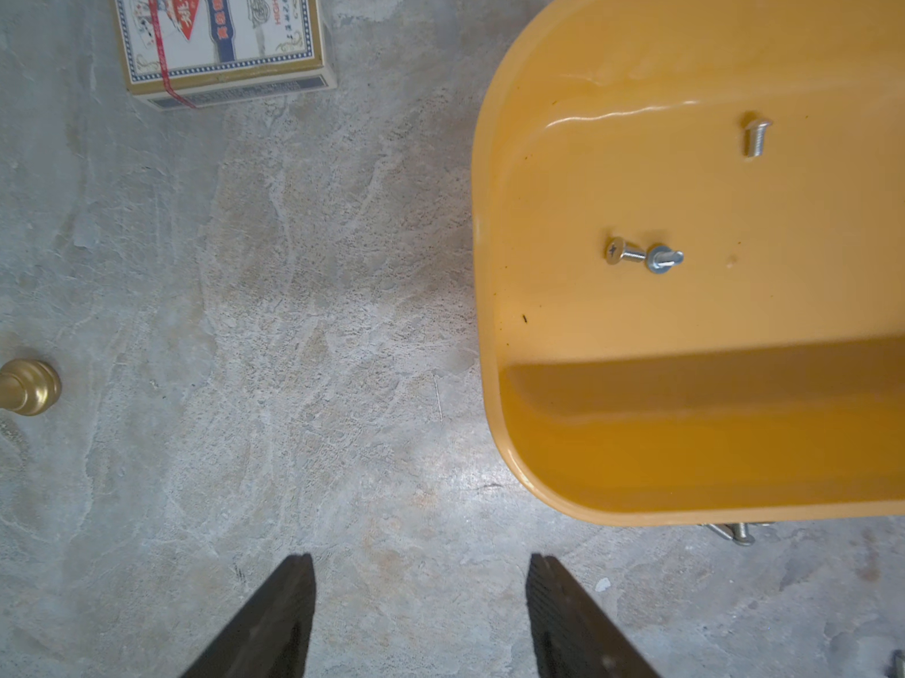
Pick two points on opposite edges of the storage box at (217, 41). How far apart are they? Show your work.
Actual size ~ 8.6 cm
Edges: (123, 51), (326, 30)
Apparent size = sqrt((326 - 123)**2 + (51 - 30)**2) = 204 px
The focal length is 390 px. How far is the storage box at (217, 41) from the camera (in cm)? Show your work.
Depth = focal length * actual size / apparent size = 390 * 8.6 / 204 = 16.4 cm
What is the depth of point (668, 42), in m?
0.131
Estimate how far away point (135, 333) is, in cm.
20.3
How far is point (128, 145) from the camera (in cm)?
18.6
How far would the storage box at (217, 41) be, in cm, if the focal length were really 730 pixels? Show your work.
Depth = focal length * actual size / apparent size = 730 * 8.6 / 204 = 30.8 cm
